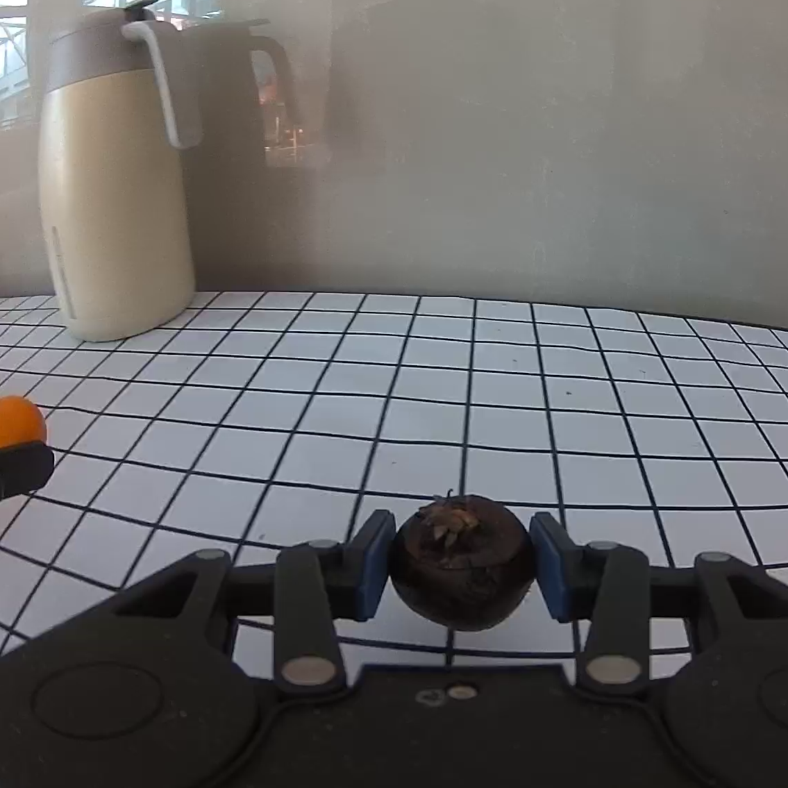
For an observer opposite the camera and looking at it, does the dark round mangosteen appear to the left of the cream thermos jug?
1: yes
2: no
1: yes
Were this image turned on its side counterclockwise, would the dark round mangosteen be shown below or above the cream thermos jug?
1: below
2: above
2: above
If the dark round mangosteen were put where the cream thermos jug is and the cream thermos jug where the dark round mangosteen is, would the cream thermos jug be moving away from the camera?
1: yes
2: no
2: no
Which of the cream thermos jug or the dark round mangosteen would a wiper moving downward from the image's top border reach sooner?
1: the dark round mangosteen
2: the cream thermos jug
2: the cream thermos jug
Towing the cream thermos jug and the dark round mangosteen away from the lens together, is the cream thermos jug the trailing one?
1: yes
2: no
2: no
